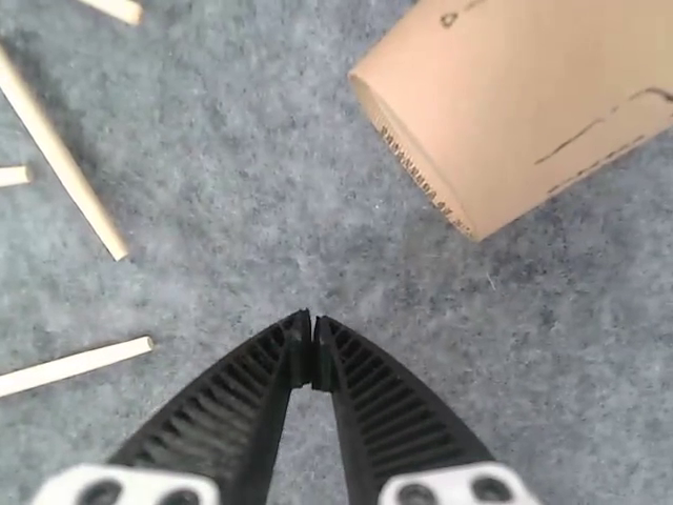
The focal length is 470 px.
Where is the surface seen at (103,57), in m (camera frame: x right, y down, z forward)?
(-0.068, -0.055, 0.133)

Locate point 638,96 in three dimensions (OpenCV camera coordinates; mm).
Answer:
(56, -30, 92)

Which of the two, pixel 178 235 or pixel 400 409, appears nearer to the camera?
pixel 400 409

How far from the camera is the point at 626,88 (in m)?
0.090

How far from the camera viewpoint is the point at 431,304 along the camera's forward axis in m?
0.147

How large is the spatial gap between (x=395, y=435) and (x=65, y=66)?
0.427ft

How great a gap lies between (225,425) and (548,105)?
86 mm

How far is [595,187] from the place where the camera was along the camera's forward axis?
0.150 m

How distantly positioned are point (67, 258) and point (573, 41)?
0.136 metres

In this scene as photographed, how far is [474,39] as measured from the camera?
9.1 centimetres

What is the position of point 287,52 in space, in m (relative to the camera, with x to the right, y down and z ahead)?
(-0.017, -0.059, 0.139)

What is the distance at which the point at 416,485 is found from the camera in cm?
7.4

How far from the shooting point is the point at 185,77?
136mm

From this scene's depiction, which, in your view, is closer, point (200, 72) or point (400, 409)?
point (400, 409)

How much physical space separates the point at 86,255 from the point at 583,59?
0.132 m

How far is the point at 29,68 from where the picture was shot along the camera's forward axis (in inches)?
5.18

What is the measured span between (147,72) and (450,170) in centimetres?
9.4

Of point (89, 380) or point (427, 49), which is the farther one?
point (89, 380)

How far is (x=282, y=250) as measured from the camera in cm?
14.1

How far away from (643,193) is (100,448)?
0.184 m

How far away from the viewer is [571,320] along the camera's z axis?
15.2 centimetres
